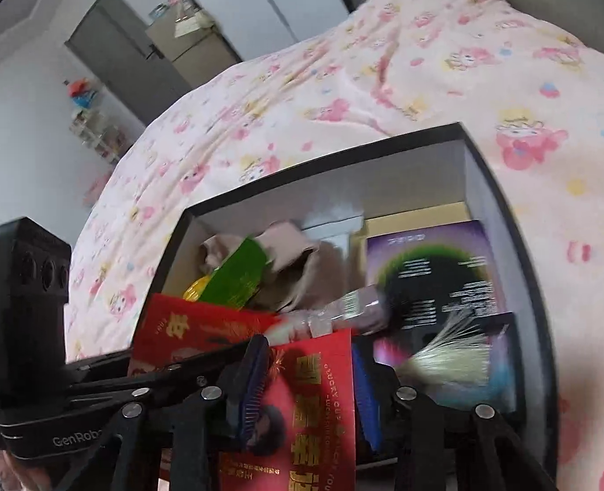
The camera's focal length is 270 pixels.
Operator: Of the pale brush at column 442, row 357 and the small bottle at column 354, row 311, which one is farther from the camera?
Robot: The small bottle
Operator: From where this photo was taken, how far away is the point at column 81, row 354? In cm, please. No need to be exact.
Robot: ~42 cm
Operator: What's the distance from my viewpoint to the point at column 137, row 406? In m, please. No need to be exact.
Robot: ~0.06 m
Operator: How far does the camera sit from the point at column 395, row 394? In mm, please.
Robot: ~71 mm
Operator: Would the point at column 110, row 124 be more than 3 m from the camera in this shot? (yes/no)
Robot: No
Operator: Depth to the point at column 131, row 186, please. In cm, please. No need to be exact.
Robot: ~80 cm
